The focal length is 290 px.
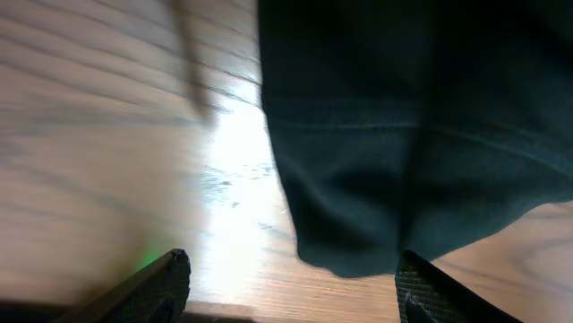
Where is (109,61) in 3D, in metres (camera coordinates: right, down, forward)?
(-0.057, -0.032, 0.092)

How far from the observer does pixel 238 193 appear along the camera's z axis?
0.450ft

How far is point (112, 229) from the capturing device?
0.488 feet

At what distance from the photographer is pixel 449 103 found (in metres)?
0.107

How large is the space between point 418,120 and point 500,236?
12.1cm

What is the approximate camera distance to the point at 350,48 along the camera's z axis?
9.2 centimetres

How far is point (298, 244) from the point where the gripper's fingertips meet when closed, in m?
0.068

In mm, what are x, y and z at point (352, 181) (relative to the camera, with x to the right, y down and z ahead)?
(28, 9, 129)

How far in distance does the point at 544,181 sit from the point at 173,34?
6.61 inches

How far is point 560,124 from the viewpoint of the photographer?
11.3cm

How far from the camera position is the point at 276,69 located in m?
0.097

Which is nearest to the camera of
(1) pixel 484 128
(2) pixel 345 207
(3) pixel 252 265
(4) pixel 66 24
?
(4) pixel 66 24

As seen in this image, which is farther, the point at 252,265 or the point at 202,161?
the point at 252,265

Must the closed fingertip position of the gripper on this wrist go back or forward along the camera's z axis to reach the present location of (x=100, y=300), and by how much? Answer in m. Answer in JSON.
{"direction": "back", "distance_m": 0.033}

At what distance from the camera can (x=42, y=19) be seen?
8.3 centimetres

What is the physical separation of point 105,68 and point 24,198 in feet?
0.278

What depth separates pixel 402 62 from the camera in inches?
3.77

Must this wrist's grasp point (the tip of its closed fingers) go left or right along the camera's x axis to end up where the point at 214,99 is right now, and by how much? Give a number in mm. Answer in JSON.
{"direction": "left", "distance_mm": 26}

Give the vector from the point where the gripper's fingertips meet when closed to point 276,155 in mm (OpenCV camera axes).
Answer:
(-4, -36, 26)

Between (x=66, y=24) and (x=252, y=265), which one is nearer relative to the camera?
(x=66, y=24)

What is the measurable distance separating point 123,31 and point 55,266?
0.515 ft

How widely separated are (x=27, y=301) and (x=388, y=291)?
9.96 inches

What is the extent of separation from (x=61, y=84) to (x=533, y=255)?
0.278m

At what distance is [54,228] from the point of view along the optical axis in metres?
0.146

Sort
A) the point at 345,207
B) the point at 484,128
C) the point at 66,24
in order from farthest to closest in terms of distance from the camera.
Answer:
the point at 345,207 → the point at 484,128 → the point at 66,24

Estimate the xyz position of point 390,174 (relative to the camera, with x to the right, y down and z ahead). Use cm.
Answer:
(4.5, 0.5, 13.0)
